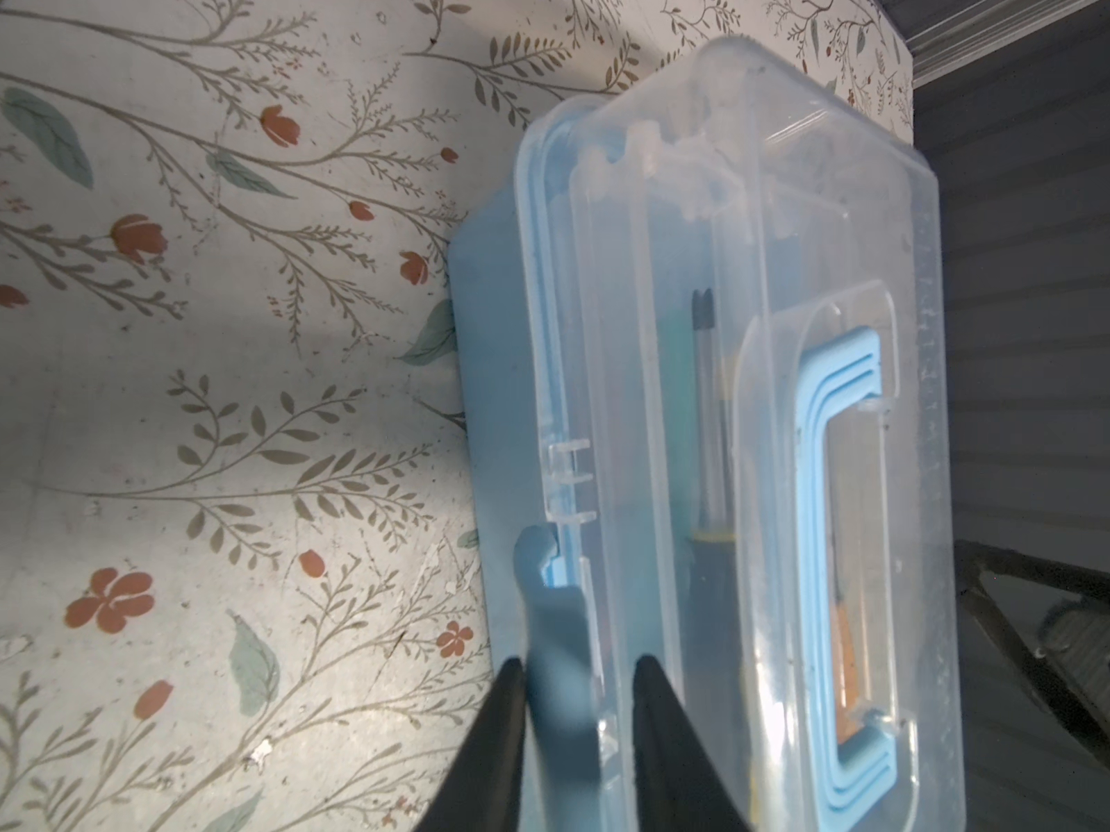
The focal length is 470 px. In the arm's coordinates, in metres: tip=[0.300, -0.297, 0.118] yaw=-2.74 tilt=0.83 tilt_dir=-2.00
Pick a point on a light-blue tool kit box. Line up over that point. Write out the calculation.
Light-blue tool kit box: pixel (751, 574)
Going straight down, the gripper lands at: (574, 688)
Error right in the picture ≈ 0.032 m
Error up in the picture ≈ 0.020 m
Picture right, in the arm's axes = (cos(yaw), sin(yaw)) = (cos(-2.74), sin(-2.74)) = (-0.920, -0.391)
Picture up, in the arm's axes = (-sin(yaw), cos(yaw)) = (0.391, -0.920)
Move = error right * picture right + error up * picture up = 0.032 * (-0.920, -0.391) + 0.020 * (0.391, -0.920) = (-0.022, -0.031) m
Goal = tip + move = (0.300, -0.297) + (-0.022, -0.031) = (0.278, -0.328) m
Length of the move = sqrt((-0.022)^2 + (-0.031)^2) = 0.038 m
Lined up before the move (within 0.02 m)? 0.038 >= 0.02, so no
